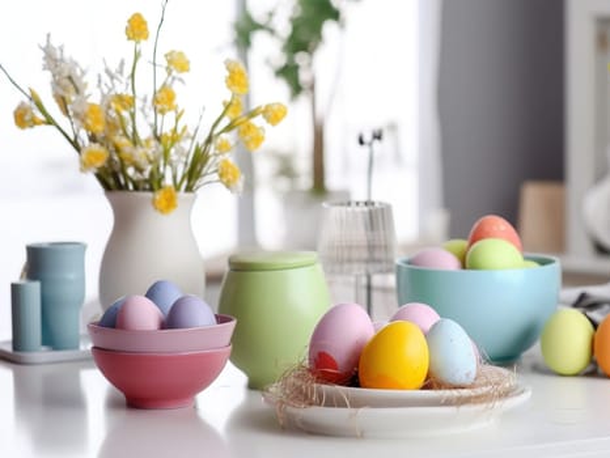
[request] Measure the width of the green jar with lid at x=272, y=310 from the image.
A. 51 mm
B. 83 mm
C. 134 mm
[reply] B. 83 mm
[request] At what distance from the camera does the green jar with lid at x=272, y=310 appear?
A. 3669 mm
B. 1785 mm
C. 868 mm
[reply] B. 1785 mm
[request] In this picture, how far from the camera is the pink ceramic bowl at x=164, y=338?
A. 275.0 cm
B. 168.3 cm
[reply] B. 168.3 cm
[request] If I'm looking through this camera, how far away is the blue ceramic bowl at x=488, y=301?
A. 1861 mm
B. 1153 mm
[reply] A. 1861 mm
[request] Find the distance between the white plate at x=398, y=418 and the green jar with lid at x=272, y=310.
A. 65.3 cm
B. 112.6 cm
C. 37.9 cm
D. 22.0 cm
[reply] D. 22.0 cm
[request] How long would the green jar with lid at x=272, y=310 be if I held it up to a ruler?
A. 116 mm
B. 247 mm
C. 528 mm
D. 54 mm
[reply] A. 116 mm
